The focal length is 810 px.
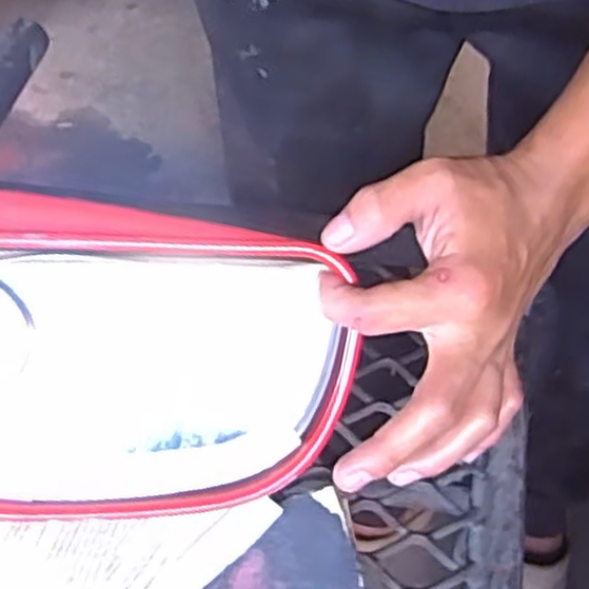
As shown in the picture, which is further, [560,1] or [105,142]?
[105,142]

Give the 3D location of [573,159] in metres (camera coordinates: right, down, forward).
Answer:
(0.111, -0.054, 0.318)

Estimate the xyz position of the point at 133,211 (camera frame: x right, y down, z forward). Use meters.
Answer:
(-0.068, -0.035, 0.351)

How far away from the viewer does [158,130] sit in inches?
54.37

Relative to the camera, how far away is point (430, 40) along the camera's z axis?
49.2cm

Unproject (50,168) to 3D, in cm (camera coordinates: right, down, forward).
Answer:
(-39.5, -20.4, 135.6)

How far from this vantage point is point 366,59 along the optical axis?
0.485 metres

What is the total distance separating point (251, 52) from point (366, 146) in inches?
3.54

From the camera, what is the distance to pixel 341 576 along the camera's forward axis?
355 mm

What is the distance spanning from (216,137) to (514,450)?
103.4cm

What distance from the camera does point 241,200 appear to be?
576 millimetres

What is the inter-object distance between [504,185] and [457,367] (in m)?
0.075

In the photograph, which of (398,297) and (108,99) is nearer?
(398,297)

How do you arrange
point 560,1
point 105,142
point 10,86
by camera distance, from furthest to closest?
point 105,142, point 10,86, point 560,1

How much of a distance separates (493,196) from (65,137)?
118.0 cm

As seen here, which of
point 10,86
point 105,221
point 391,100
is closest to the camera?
point 105,221

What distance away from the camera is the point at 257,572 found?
0.355m

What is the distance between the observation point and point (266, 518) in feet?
1.178

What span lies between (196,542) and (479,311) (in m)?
0.164

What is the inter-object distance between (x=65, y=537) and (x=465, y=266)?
0.218m

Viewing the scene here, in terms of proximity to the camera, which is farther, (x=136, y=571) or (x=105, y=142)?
(x=105, y=142)

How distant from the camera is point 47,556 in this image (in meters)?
0.368

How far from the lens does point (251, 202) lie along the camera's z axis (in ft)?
1.862
